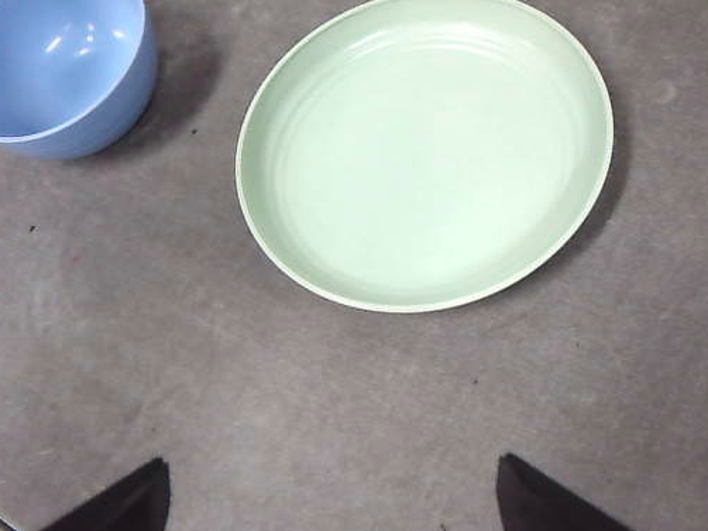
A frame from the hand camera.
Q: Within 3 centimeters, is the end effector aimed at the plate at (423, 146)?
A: no
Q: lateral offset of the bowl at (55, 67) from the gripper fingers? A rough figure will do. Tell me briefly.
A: 19 centimeters to the left, approximately.
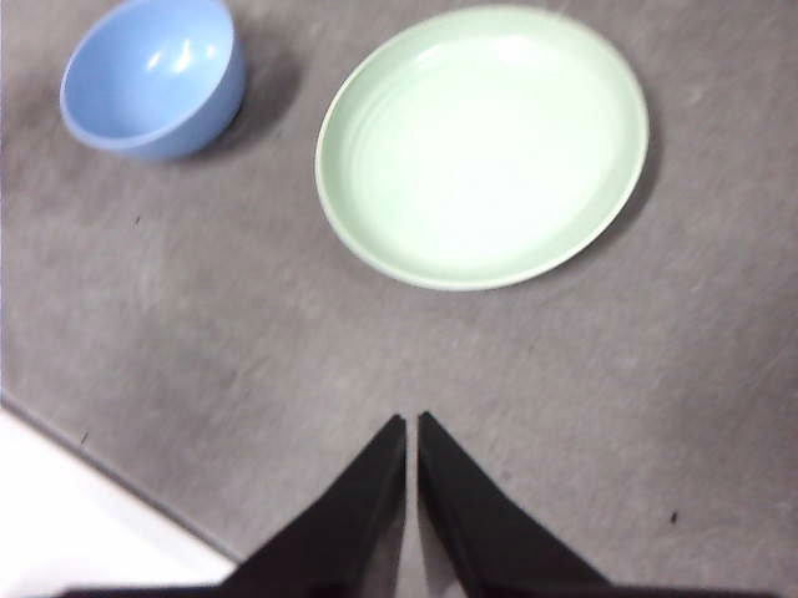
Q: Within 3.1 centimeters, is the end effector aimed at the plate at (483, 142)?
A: no
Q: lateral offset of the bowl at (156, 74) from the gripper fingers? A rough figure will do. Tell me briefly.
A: 20 centimeters to the left, approximately.
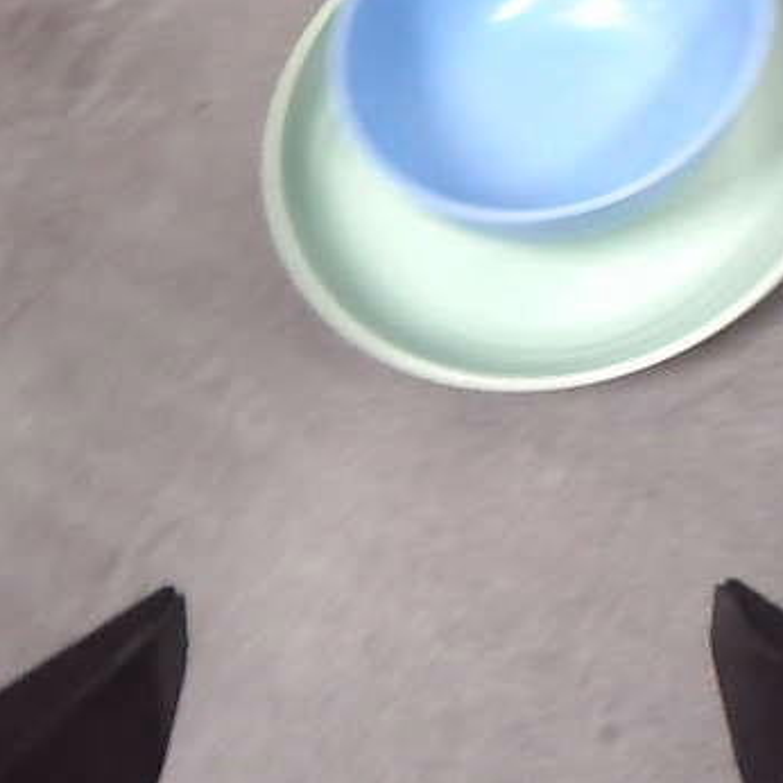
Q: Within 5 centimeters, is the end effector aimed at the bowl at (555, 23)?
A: no
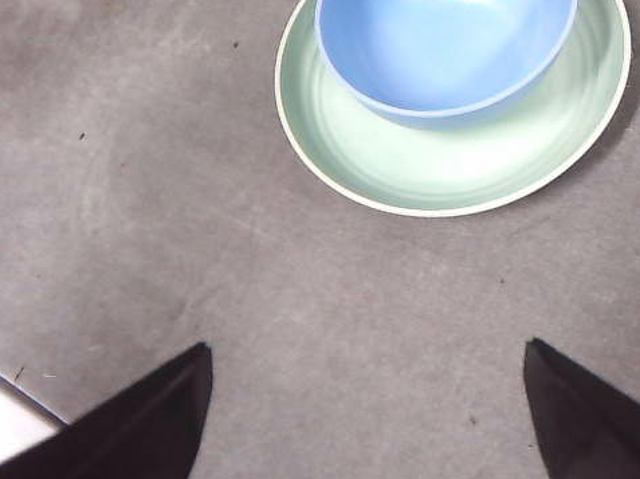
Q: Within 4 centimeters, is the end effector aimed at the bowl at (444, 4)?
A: no
